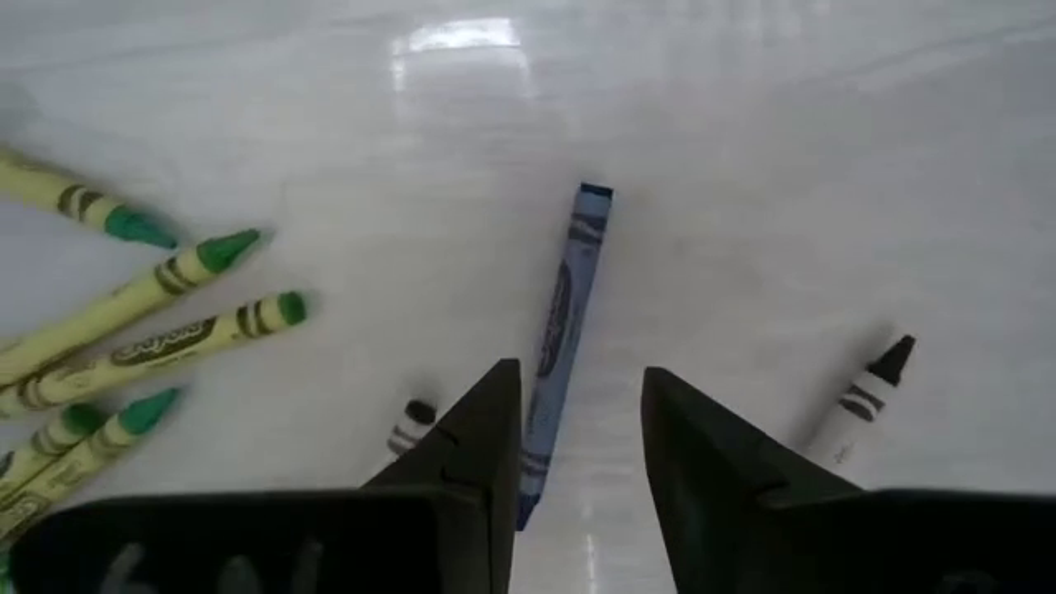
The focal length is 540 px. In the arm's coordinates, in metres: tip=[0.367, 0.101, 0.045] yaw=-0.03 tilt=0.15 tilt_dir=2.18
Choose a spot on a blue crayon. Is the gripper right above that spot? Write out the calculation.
Blue crayon: pixel (558, 322)
Where the gripper would land: (583, 355)
Error right in the image ≈ -0.006 m
Error up in the image ≈ 0.009 m
Image right, in the arm's axes = (cos(yaw), sin(yaw)) = (cos(-0.03), sin(-0.03)) = (1.000, -0.030)
Image up, in the arm's axes = (-sin(yaw), cos(yaw)) = (0.030, 1.000)
Move = error right * image right + error up * image up = -0.006 * (1.000, -0.030) + 0.009 * (0.030, 1.000) = (-0.006, 0.009) m
Goal = tip + move = (0.367, 0.101) + (-0.006, 0.009) = (0.361, 0.110) m
Length of the move = sqrt((-0.006)^2 + 0.009^2) = 0.011 m
Lined up (within 0.02 m)? 0.011 < 0.02, so yes
